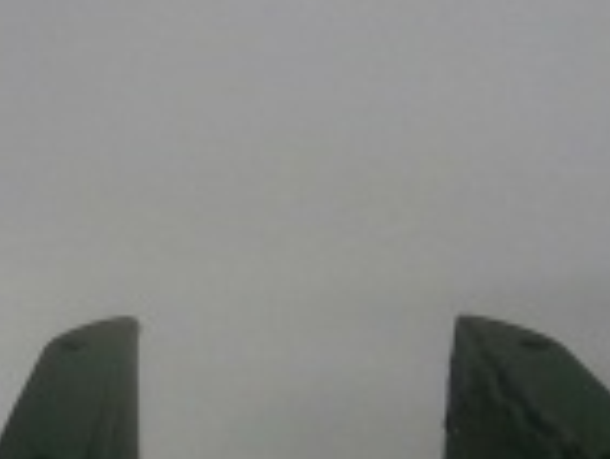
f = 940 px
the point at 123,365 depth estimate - 3.6 inches
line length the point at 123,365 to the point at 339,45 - 5.9 inches
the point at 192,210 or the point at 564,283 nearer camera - The point at 564,283
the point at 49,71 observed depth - 10.3 inches
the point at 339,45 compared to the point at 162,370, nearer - The point at 162,370
